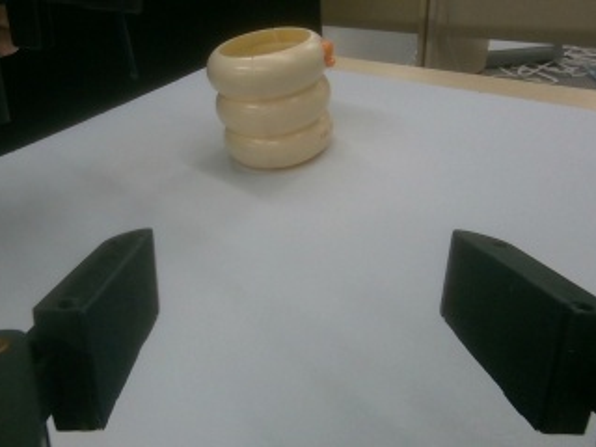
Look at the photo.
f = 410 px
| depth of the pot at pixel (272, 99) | 32 centimeters |
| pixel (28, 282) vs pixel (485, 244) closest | pixel (485, 244) |
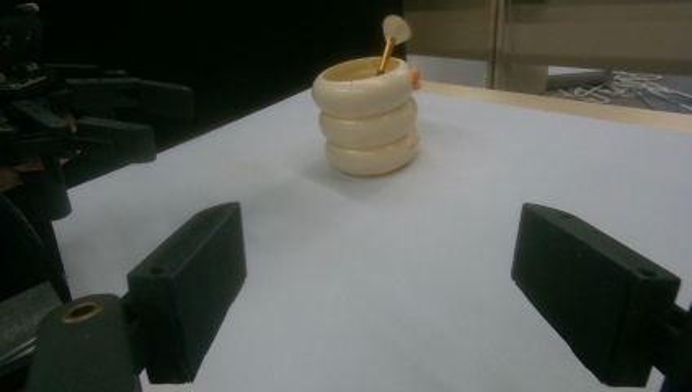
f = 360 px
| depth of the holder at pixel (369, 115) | 33 centimeters |
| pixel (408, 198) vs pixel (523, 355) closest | pixel (523, 355) |
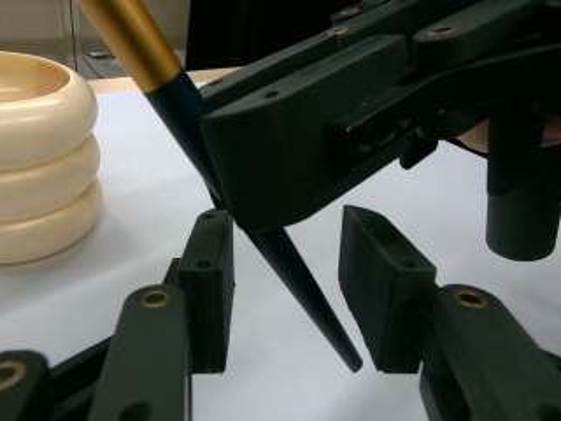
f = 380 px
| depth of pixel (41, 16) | 132 centimeters |
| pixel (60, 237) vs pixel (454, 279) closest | pixel (60, 237) |
